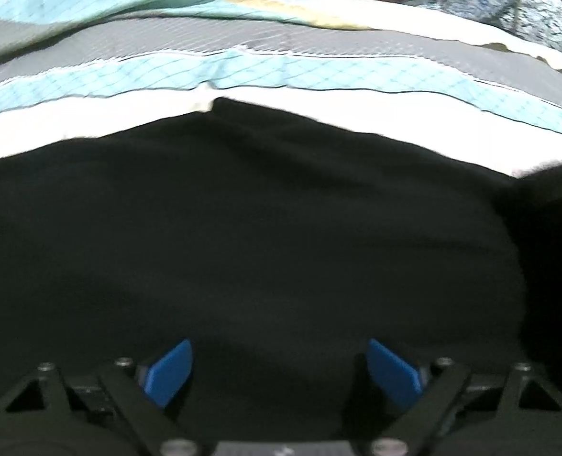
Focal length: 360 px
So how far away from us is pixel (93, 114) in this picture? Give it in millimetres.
295
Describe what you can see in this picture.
A large piece of black fabric is spread over a white surface, with striped cloth beyond it and two blue-tipped gripper fingers at the bottom edge.
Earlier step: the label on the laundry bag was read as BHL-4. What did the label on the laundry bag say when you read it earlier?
The laundry bag's label said BHL-4.
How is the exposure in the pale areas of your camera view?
Very bright, nearly washed out
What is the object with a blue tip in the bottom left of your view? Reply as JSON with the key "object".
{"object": "gripper finger"}
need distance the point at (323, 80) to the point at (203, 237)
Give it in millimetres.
225
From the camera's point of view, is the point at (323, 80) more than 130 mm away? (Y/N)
Y
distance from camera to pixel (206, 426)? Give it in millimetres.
133
